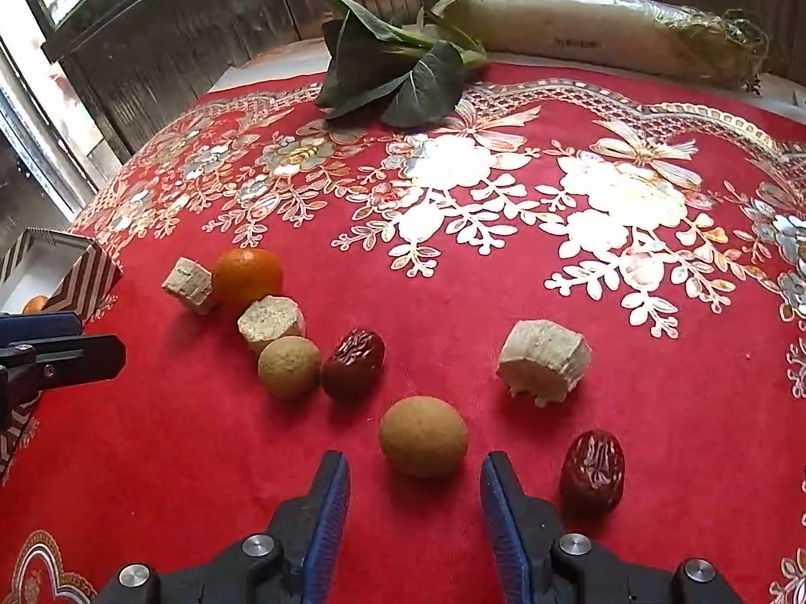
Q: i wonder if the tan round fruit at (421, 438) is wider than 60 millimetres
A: no
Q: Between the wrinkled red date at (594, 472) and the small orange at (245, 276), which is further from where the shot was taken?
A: the small orange
